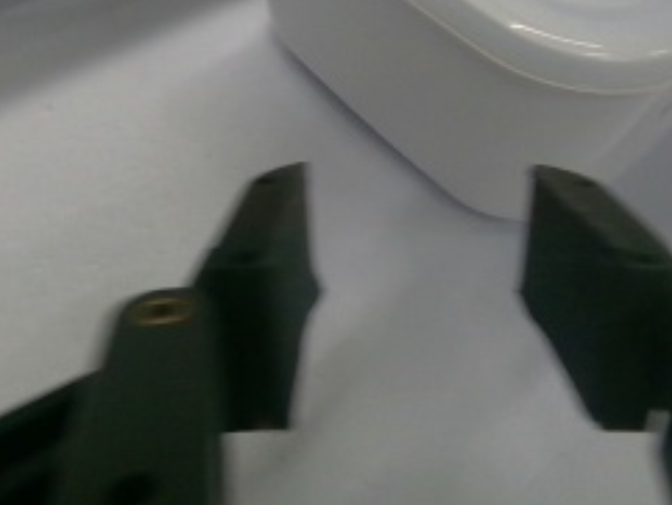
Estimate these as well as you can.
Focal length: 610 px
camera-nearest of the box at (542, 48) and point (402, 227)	box at (542, 48)
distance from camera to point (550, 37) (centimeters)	11
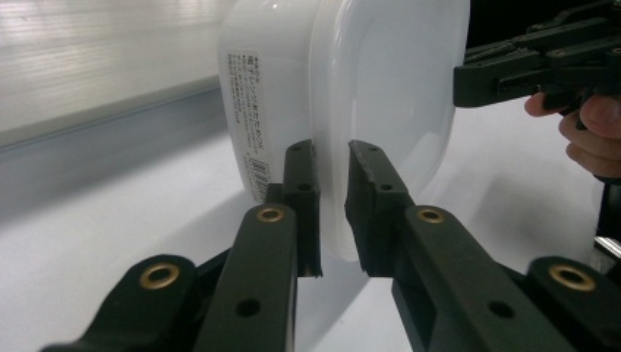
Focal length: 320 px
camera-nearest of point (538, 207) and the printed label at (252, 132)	printed label at (252, 132)
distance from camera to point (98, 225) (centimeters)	16
